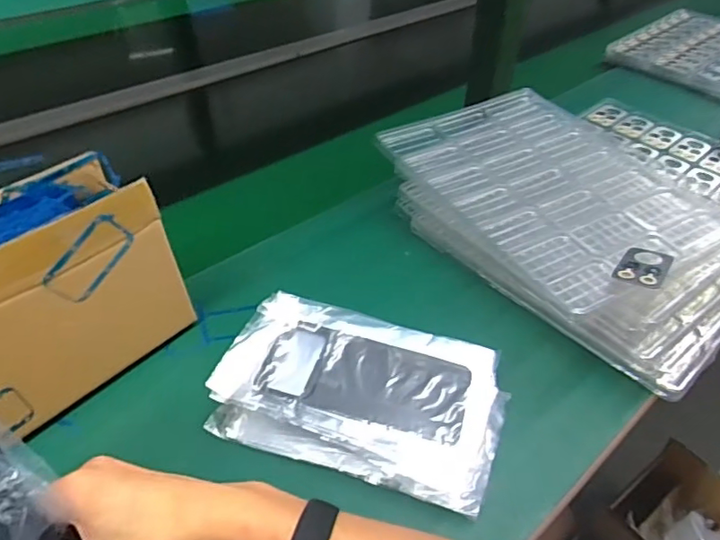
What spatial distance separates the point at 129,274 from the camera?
0.45m

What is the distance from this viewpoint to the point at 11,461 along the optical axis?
0.31m

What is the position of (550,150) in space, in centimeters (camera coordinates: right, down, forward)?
(21.0, -13.2, 60.6)

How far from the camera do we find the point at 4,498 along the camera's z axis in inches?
11.83

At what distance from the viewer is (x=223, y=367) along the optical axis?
1.432ft

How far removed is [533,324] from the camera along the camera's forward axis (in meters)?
0.51

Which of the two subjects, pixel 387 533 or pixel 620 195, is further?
pixel 620 195

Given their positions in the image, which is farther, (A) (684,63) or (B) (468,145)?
(A) (684,63)

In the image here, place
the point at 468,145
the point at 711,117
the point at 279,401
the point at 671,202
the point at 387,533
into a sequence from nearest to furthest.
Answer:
the point at 387,533 → the point at 279,401 → the point at 671,202 → the point at 468,145 → the point at 711,117

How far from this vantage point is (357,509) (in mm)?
410

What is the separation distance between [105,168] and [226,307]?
0.16 m

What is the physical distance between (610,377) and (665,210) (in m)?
0.17

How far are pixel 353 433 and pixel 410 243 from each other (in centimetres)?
25.1

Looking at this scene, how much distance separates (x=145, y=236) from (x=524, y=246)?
1.046 ft

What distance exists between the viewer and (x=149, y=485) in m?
0.34

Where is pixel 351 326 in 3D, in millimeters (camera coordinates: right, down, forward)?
(-7, 47, 464)

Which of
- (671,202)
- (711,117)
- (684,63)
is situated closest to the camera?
(671,202)

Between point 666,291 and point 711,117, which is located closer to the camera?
point 666,291

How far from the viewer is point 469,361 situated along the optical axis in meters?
0.45

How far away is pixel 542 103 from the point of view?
0.68m

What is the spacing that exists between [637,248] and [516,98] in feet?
0.95

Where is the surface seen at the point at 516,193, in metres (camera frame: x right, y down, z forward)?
(0.158, -0.077, 0.555)

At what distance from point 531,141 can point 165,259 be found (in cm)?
40.5
